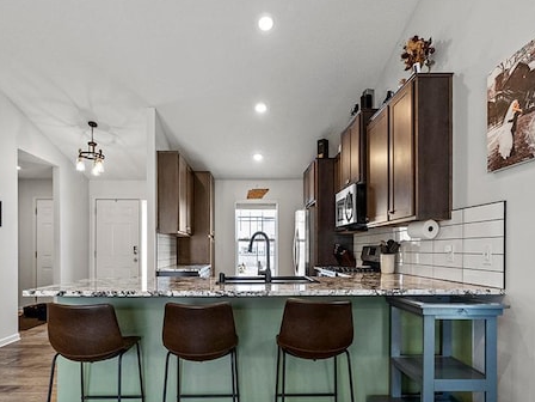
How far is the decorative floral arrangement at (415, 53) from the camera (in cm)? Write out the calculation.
Opposite edges: (414, 35), (414, 71)
Actual span: about 25.6 cm
Span in pixels = 71 - 35 = 36 px
Focal length: about 390 px
Distance = focal length * actual span / span in pixels = 390 * 25.6 / 36 = 277.3 cm
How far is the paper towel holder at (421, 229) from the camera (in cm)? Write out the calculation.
Opposite edges: (407, 229), (440, 229)
Actual span: about 23.5 cm
Span in pixels = 440 - 407 = 33 px
Distance = focal length * actual span / span in pixels = 390 * 23.5 / 33 = 277.7 cm
